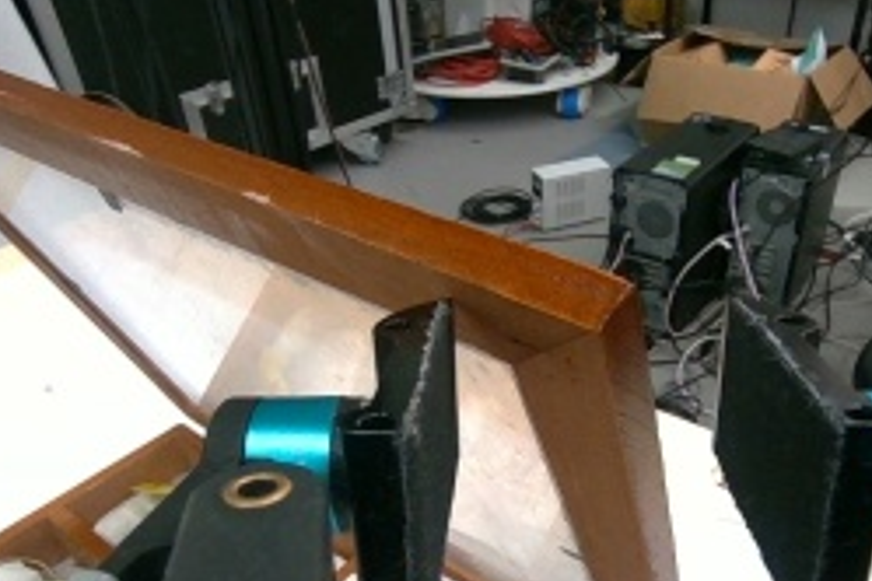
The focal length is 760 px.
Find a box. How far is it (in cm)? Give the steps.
Position in the image: (723, 71)
Endpoints: (642, 86), (863, 70)
Size in pixels = √((863 - 642)² + (86 - 70)²) = 222 px
Real size ≈ 68.4 cm
Distance from the camera = focal length · real size / size in pixels = 760 · 68.4 / 222 = 234.2 cm
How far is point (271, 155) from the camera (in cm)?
139.3
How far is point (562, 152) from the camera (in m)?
2.552
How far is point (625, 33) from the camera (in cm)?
300.6
